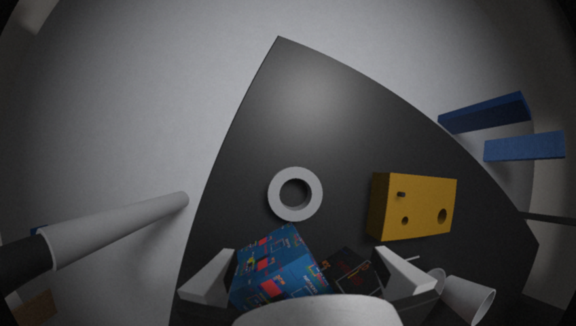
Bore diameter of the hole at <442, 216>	2.1 cm
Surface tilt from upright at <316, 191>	90 degrees
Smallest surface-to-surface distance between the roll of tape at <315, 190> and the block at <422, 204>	6.6 cm
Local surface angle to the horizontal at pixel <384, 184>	90 degrees
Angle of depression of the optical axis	83 degrees
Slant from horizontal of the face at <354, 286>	79 degrees
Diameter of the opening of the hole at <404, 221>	1.1 cm
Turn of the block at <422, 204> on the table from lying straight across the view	5 degrees
